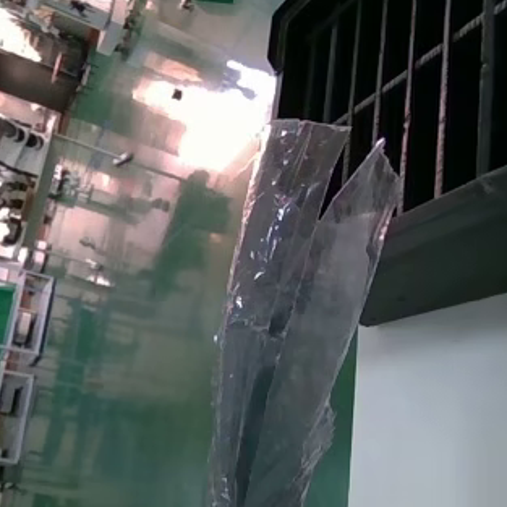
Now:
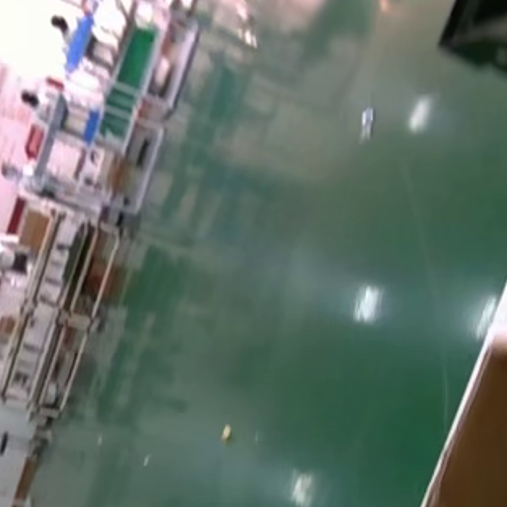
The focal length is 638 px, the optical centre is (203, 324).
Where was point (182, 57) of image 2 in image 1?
[41, 307]
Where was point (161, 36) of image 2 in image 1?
[19, 292]
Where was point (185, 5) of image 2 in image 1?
[38, 262]
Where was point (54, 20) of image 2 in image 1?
out of view
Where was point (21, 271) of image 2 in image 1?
out of view
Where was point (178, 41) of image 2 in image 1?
[36, 293]
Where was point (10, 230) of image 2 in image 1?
out of view
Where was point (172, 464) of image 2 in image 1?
out of view
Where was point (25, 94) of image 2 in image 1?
out of view
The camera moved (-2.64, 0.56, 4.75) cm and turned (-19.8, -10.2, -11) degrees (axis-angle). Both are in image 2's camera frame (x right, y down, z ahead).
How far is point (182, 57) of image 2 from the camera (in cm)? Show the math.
Match in image 1: (41, 307)
Lens distortion: small
With the camera's turn undone = (41, 307) rotated by (19.8, 10.2, 11) degrees = (179, 58)
Parallax in x = 179 - 182 = -3 px, too small to triangulate
Depth: about 615.2 cm
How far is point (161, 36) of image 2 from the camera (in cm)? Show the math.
Match in image 1: (19, 292)
Lens distortion: small
With the camera's turn undone = (19, 292) rotated by (19.8, 10.2, 11) degrees = (159, 37)
Parallax in x = 159 - 161 = -2 px, too small to triangulate
Depth: about 599.9 cm
